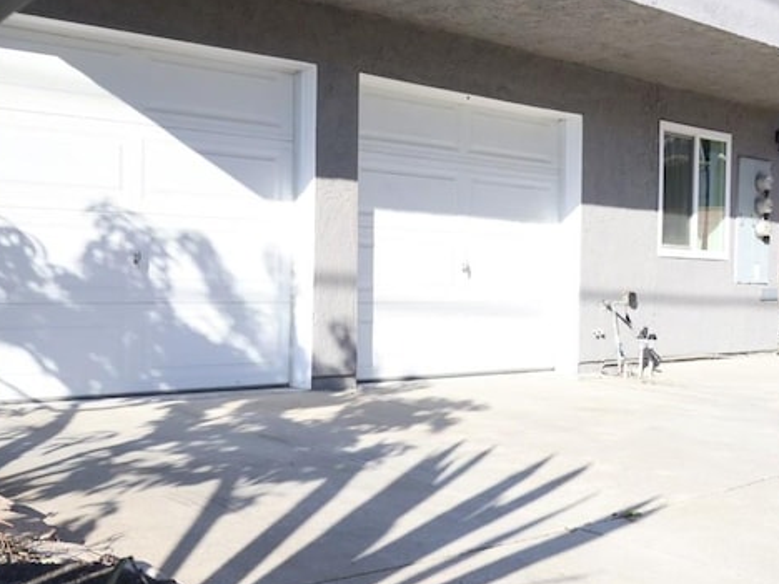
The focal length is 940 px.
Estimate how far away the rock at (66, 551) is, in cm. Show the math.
Endpoints: (28, 550), (106, 553)
Physical span ≈ 25.4 cm
Span in pixels = √((106 - 28)² + (553 - 550)²) = 78 px
Distance from the camera = focal length × physical span / span in pixels = 940 × 25.4 / 78 = 306.1 cm
